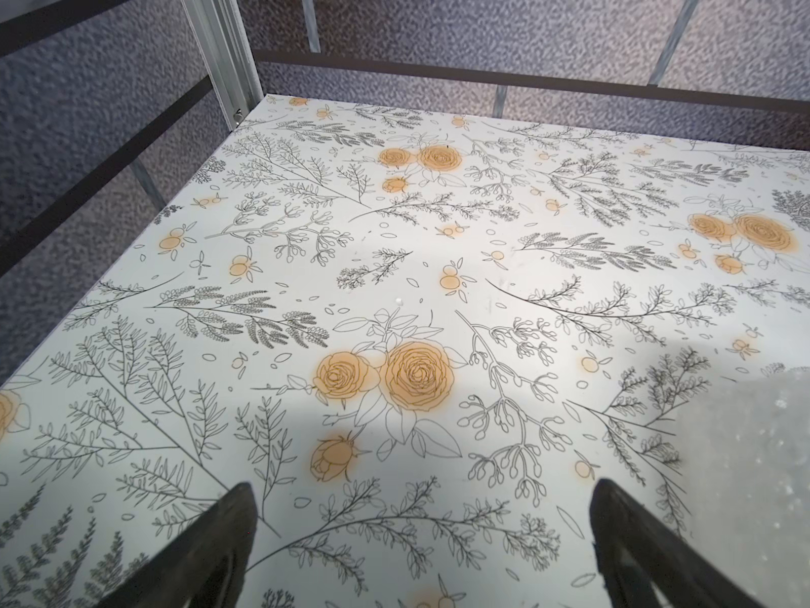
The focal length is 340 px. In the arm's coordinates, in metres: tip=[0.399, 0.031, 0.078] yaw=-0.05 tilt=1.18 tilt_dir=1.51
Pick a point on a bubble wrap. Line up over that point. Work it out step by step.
Bubble wrap: pixel (794, 442)
Where the gripper would land: (415, 534)
Gap right in the picture ≈ 0.120 m
Gap up in the picture ≈ 0.016 m
Picture right, in the arm's axes = (cos(yaw), sin(yaw)) = (cos(-0.05), sin(-0.05)) = (0.999, -0.050)
Picture up, in the arm's axes = (-sin(yaw), cos(yaw)) = (0.050, 0.999)
Move = gap right · picture right + gap up · picture up = 0.120 · (0.999, -0.050) + 0.016 · (0.050, 0.999) = (0.121, 0.010) m
New position = tip + move = (0.399, 0.031) + (0.121, 0.010) = (0.520, 0.041) m
Length of the move = √(0.121² + 0.010²) = 0.121 m
Lined up before moving (within 0.02 m)? 0.121 ≥ 0.02, so no
